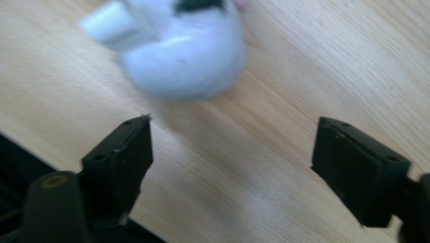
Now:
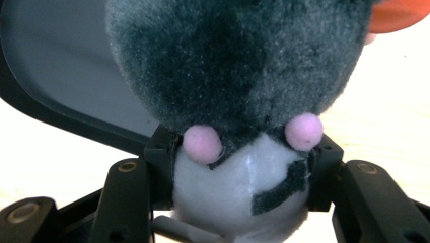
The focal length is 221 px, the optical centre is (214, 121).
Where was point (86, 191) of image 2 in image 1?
out of view
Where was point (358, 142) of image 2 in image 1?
out of view
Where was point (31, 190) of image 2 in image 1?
out of view
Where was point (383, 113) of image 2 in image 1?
out of view
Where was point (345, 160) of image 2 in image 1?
out of view
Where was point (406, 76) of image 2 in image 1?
out of view
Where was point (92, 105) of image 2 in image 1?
out of view
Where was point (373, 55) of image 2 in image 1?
out of view
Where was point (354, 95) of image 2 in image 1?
out of view
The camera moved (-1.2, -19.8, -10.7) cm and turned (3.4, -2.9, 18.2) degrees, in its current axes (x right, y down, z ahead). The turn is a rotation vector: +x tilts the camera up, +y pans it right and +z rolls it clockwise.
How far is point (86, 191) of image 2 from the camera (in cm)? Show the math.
In image 1: out of view, so can't triangulate
Depth by eye: about 22.4 cm
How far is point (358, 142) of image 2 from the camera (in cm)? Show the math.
In image 1: out of view, so can't triangulate
Depth by eye: about 21.1 cm
